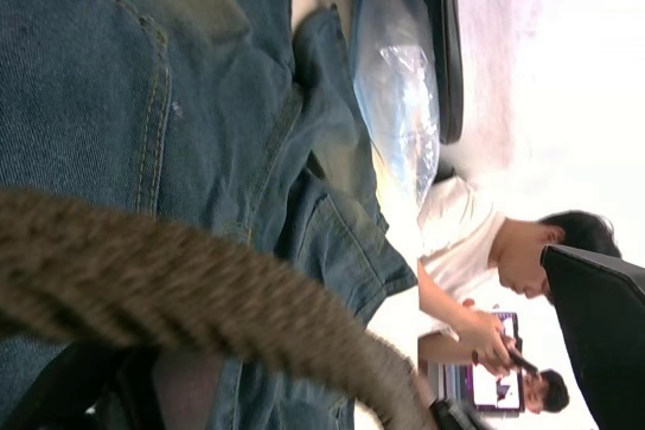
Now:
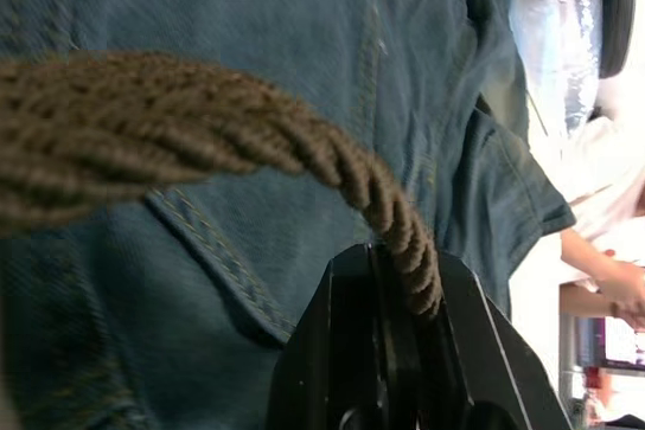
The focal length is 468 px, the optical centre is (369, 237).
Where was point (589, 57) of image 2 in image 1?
[429, 126]
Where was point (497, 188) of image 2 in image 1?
[332, 252]
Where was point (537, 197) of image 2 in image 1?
[376, 259]
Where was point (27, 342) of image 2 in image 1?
out of view
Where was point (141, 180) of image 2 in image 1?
on the gripper
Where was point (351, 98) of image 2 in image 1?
[126, 165]
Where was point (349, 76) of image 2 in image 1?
[123, 140]
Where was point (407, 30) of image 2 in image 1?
[211, 93]
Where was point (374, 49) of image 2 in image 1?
[162, 111]
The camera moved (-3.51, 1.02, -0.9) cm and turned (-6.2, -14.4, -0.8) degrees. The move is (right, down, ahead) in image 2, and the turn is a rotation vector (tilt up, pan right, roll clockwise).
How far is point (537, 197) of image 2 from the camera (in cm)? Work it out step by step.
In image 1: (376, 259)
Lens distortion: small
Corrected for the turn = (376, 259) rotated by (6.2, 14.4, 0.8) degrees = (497, 209)
Parallax in x = 497 - 537 = -40 px
Pixels from centre = 497 - 369 = 128 px
Depth = (focal length × move right - pixels from centre × move ahead) / parallax = (468 × (-3.51) - 128 × (-0.9)) / (-40) = (-1642.68 - (-115.2)) / (-40) = -1527.48 / (-40) = 38.2 cm
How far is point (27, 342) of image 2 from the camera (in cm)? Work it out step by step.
In image 1: out of view, so can't triangulate
Depth by eye ≈ 9.3 cm
